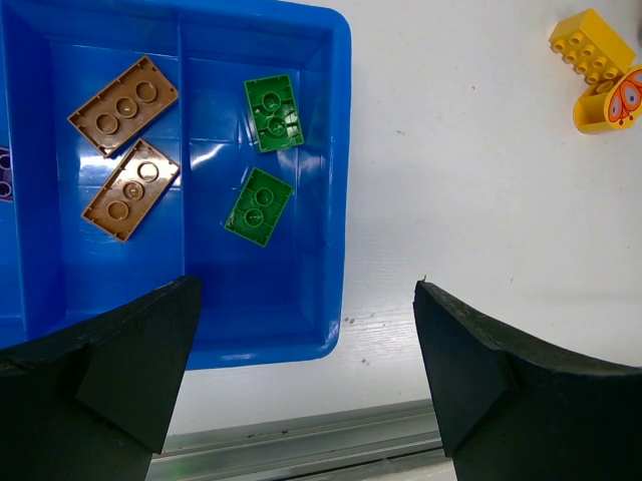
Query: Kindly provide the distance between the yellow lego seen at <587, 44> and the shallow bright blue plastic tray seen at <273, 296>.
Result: 33.3 centimeters.
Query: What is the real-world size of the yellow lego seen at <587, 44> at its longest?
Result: 6.8 centimeters.
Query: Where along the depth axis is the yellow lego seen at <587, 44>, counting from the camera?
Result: 32.7 centimeters.
